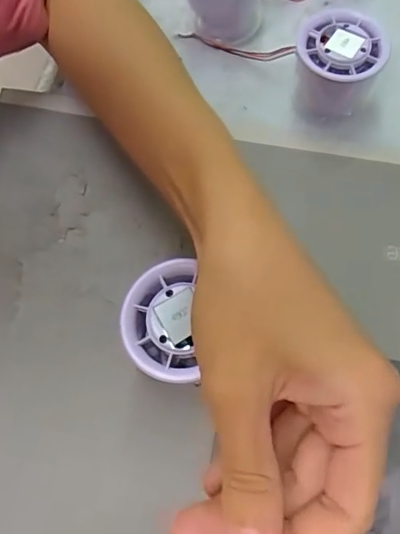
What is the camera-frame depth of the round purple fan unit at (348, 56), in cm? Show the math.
Edge pixels: (342, 8), (342, 116)
True size parallel to the image plane ≈ 7.2 cm
Size in the image = 116 - 8 = 108 px
Focal length ≈ 480 px
Distance from the camera = focal length × true size / size in the image = 480 × 7.2 / 108 = 32.0 cm
